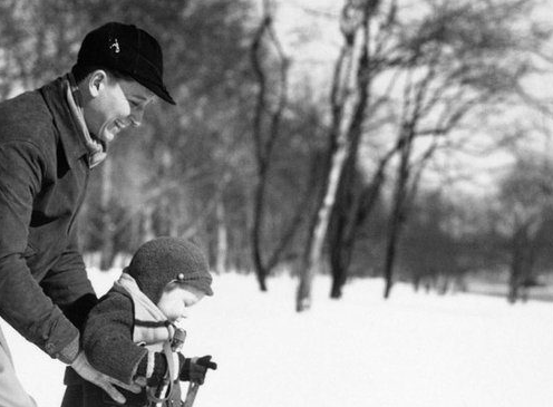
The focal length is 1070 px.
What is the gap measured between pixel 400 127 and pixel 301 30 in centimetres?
632

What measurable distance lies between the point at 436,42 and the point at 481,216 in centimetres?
3634

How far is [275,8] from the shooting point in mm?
20448

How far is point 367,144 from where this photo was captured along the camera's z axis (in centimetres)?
2902

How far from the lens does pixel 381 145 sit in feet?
96.4

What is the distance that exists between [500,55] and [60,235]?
50.2 feet

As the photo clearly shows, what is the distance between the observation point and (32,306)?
2.85 metres

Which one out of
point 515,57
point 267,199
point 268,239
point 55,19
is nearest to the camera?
point 515,57

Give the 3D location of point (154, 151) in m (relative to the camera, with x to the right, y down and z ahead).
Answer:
(-3.78, -1.63, 33.11)

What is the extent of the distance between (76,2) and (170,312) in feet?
59.7

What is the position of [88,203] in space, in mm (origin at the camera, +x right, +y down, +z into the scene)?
(-5133, -8, 29022)

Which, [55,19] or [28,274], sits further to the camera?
[55,19]

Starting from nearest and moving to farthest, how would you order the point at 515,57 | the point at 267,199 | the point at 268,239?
1. the point at 515,57
2. the point at 267,199
3. the point at 268,239

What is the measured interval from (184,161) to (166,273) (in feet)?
96.7

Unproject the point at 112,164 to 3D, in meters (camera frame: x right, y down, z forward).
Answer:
(-4.46, -1.06, 28.88)

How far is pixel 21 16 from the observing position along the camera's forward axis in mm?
20242

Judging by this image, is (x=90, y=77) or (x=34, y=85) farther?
(x=34, y=85)

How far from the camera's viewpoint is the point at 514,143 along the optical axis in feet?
75.4

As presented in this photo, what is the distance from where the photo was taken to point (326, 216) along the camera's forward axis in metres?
16.9

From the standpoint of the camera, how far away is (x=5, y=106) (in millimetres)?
2977

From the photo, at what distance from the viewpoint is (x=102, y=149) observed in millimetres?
3170

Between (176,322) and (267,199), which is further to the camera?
(267,199)

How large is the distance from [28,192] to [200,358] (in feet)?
2.38
